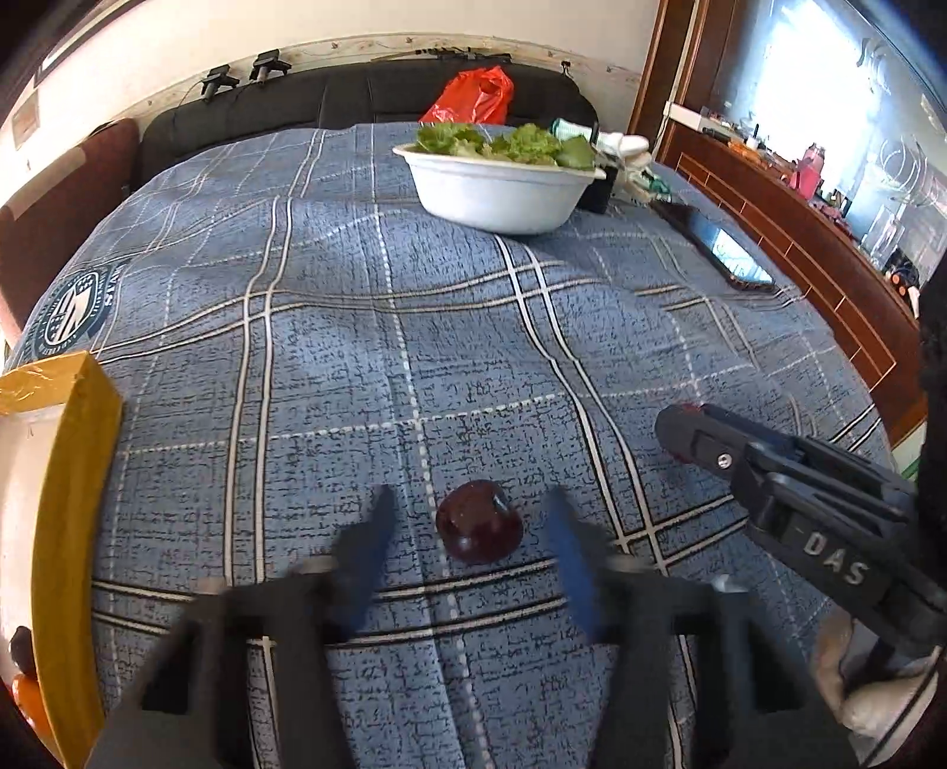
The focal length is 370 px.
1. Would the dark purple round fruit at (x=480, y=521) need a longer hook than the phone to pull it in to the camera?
no
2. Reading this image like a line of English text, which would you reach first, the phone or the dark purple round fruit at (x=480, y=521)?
the dark purple round fruit
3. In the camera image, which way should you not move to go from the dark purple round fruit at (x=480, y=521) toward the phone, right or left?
left
